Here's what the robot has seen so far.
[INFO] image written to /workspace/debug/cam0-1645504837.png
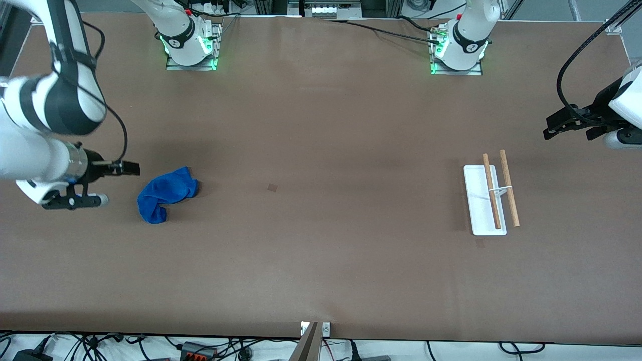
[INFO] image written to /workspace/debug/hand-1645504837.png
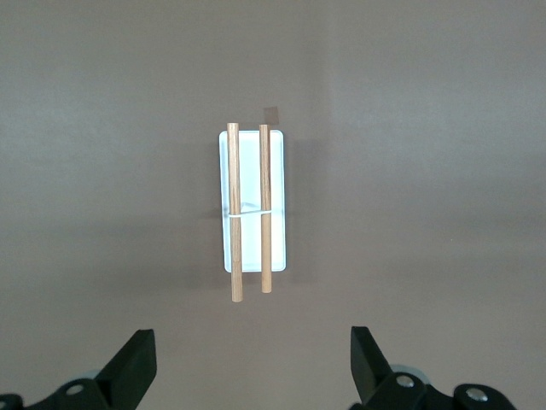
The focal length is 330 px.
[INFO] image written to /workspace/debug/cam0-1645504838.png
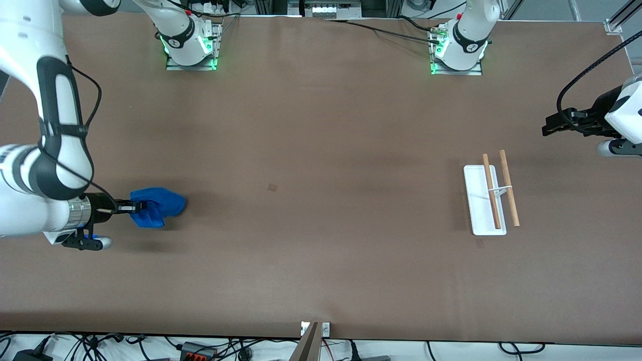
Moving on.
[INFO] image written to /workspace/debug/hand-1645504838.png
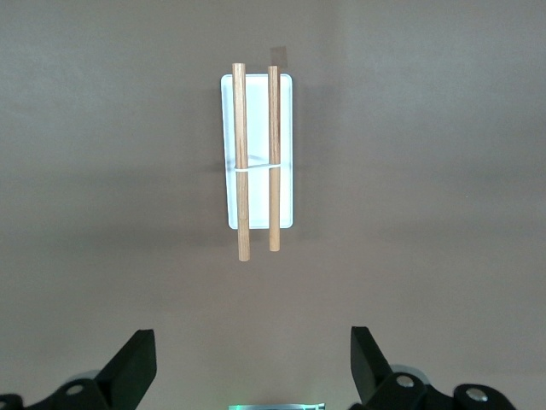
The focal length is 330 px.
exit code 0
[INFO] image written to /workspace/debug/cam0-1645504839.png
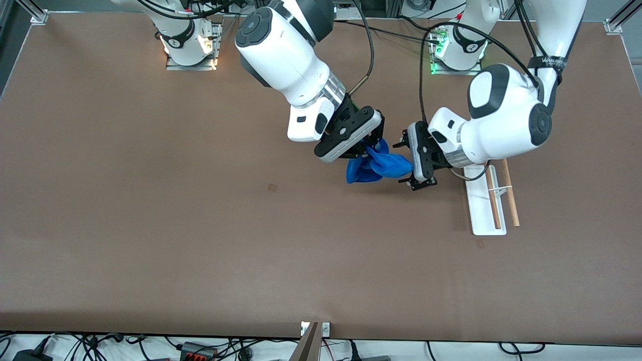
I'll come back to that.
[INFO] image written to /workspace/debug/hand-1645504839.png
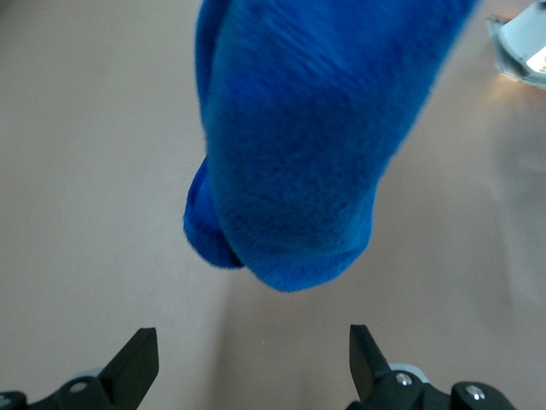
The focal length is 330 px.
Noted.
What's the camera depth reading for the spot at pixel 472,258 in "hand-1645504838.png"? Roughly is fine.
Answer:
~59 centimeters.
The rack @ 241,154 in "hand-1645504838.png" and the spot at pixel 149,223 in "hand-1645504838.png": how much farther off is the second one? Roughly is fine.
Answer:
~15 centimeters.
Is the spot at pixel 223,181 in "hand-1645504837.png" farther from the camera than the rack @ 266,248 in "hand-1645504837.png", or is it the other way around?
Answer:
The spot at pixel 223,181 in "hand-1645504837.png".
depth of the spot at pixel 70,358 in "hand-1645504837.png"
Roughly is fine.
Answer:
~59 centimeters.
